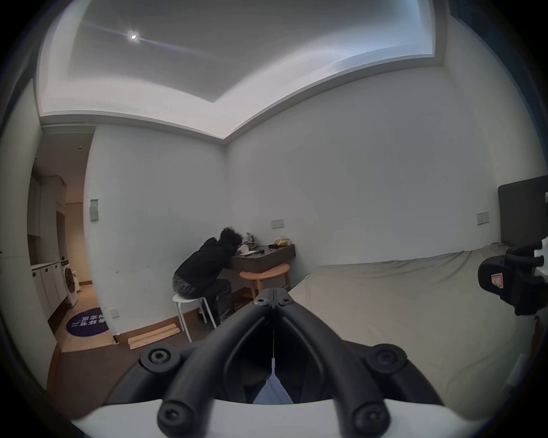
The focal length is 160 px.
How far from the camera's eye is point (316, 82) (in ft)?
4.215

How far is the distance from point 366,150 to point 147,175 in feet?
7.468

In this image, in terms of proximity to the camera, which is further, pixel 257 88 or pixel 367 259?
pixel 257 88

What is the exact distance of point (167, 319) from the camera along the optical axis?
1.314 metres

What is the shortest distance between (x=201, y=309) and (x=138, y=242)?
96.1 centimetres

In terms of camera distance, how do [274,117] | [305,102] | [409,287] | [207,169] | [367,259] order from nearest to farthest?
[409,287]
[367,259]
[305,102]
[274,117]
[207,169]

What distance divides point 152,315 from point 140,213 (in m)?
1.089

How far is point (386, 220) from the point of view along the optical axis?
3.952ft

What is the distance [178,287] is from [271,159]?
1.678m

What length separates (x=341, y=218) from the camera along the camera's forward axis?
4.755 ft

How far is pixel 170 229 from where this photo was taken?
158.9 cm

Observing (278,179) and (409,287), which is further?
(278,179)

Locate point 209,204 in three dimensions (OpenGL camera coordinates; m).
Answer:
(-0.848, 0.198, -2.052)

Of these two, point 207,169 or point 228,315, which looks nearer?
point 228,315

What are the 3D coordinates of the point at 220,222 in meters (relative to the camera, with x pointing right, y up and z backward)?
(-0.723, -0.051, -2.145)

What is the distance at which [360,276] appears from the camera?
3.536 feet

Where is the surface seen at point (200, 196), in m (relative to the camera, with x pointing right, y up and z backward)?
(-0.944, 0.297, -1.959)

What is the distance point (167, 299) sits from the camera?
138.7cm

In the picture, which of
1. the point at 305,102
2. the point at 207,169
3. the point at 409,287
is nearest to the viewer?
the point at 409,287

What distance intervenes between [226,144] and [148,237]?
5.798 feet

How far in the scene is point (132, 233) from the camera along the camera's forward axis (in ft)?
4.054

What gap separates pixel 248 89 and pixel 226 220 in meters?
1.772

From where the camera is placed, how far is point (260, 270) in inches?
51.60
